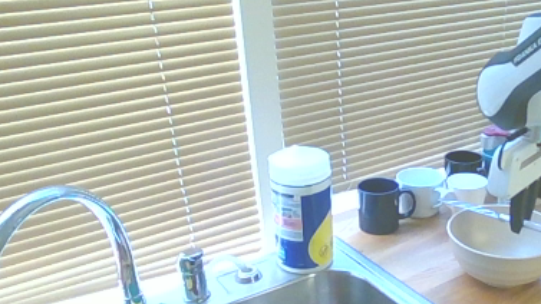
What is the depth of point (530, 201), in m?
0.917
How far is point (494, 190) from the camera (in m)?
0.833
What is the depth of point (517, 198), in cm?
90.1
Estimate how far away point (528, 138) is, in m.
0.829
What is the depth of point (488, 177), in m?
0.834
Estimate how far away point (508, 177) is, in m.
0.815
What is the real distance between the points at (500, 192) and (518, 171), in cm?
4.3
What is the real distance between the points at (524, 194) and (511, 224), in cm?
7.0
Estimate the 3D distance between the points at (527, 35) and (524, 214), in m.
0.290
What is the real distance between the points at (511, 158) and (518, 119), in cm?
11.4
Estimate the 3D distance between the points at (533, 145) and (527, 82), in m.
0.216
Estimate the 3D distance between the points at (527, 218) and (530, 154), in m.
0.138
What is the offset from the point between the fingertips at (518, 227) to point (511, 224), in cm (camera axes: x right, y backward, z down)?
-1.4, 0.6, -0.5
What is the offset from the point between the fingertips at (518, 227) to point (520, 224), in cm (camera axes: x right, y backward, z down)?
-0.5, 2.0, -0.6
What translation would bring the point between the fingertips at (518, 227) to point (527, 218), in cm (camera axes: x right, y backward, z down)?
1.0, 1.3, -1.5
